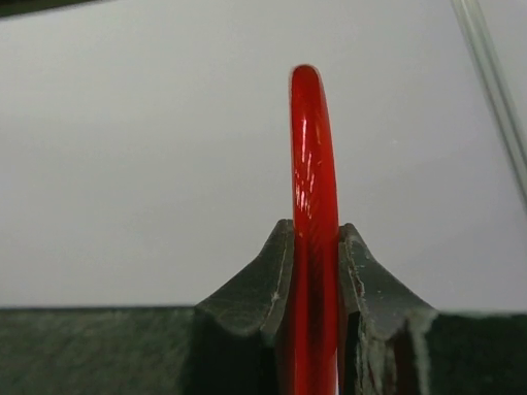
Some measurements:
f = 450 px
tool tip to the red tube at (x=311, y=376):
0.05 m
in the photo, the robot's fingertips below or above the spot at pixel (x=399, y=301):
above
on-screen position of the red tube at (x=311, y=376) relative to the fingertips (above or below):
below
